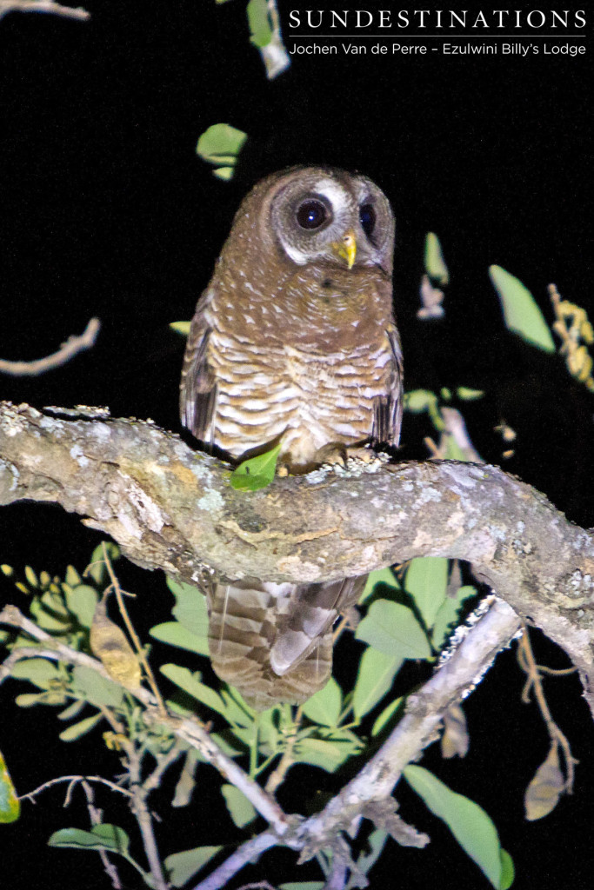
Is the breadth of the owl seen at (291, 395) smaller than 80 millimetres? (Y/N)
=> N.
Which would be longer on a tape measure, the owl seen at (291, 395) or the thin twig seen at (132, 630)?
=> The owl.
